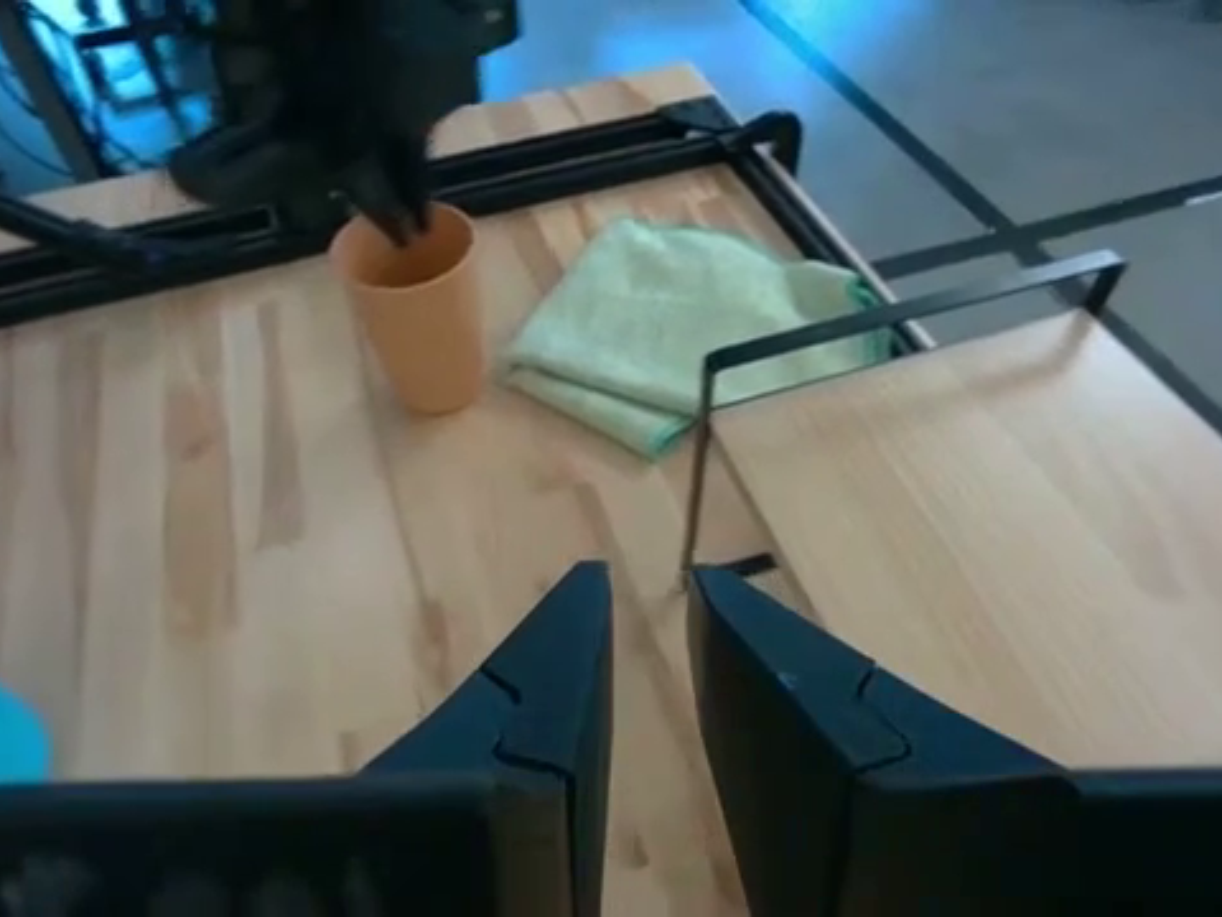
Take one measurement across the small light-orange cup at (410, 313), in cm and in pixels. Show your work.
Physical size: about 7.0 cm
Opposite edges: (363, 321), (478, 303)
Apparent size = sqrt((478 - 363)^2 + (321 - 303)^2) = 116 px
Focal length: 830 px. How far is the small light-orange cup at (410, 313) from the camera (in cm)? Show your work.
Distance = focal length * physical size / apparent size = 830 * 7.0 / 116 = 50.1 cm
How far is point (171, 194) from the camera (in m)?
0.75
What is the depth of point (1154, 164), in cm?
241.6
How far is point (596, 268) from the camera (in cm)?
63.7
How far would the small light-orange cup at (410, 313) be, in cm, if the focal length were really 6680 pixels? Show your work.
Distance = focal length * physical size / apparent size = 6680 * 7.0 / 116 = 403.1 cm
